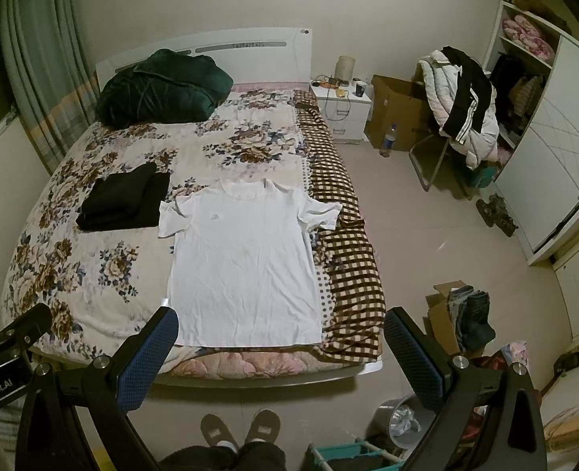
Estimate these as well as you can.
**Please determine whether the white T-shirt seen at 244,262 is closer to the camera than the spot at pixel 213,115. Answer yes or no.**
yes

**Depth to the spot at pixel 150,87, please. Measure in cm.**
107.9 cm

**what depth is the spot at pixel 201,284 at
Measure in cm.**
69.9 cm

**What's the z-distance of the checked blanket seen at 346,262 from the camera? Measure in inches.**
29.8 in

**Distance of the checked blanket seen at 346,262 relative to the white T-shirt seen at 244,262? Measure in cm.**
31.8 cm

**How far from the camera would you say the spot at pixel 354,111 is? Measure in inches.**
62.8 in

